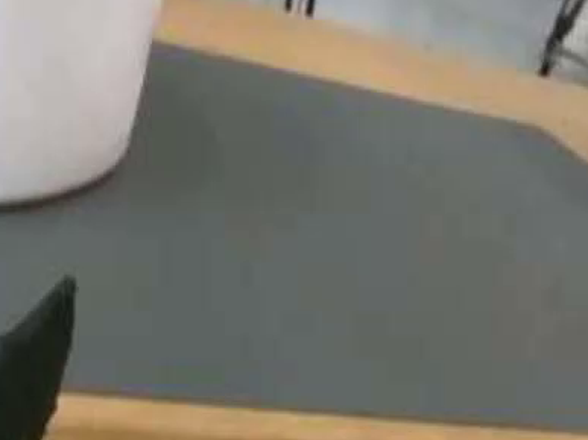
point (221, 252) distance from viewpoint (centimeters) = 34.4
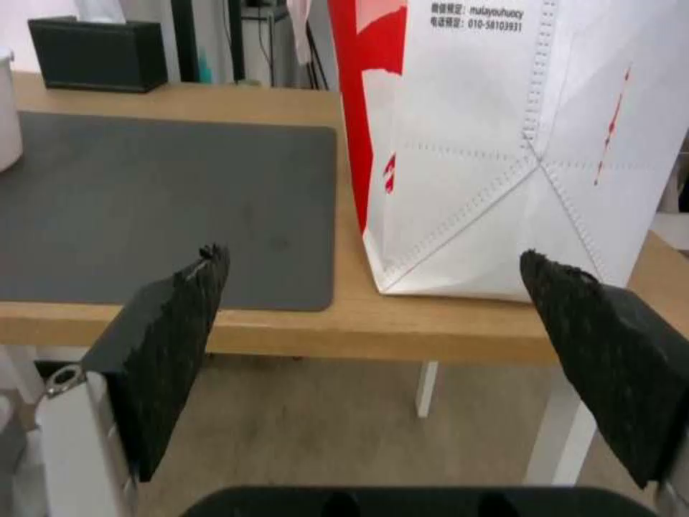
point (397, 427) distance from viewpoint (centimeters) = 120.6
